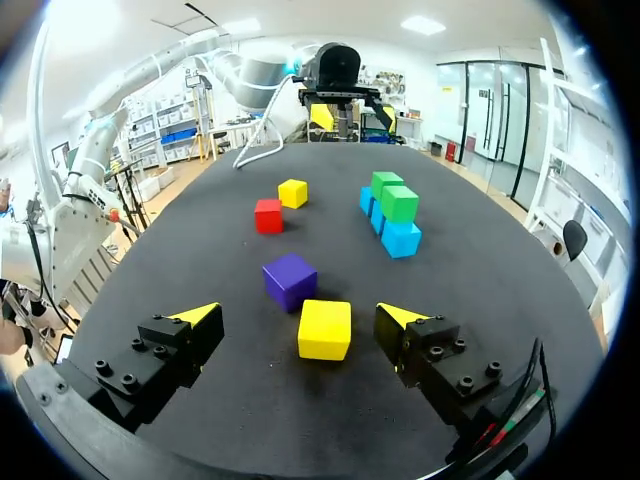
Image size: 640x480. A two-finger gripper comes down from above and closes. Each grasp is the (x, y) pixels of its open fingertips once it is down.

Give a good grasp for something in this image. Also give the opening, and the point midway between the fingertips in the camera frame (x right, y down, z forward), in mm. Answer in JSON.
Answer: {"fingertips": [[285, 336], [362, 338]], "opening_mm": 52, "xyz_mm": [12, 71, 129]}

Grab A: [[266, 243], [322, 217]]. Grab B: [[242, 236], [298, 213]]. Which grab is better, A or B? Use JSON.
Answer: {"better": "B", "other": "slips"}

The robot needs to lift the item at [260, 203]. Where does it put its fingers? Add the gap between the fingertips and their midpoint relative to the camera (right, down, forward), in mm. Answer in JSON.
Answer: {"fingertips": [[250, 222], [292, 221]], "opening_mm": 52, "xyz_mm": [-43, -13, 253]}

